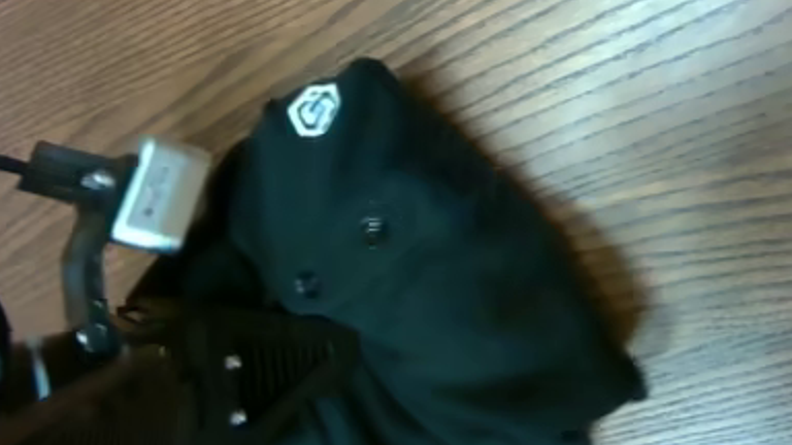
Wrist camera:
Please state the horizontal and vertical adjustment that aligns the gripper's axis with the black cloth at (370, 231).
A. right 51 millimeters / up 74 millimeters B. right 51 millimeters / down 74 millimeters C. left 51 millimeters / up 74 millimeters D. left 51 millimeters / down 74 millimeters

D

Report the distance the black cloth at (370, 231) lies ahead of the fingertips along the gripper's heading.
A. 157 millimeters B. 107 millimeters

A

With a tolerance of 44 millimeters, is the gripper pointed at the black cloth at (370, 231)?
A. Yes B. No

B

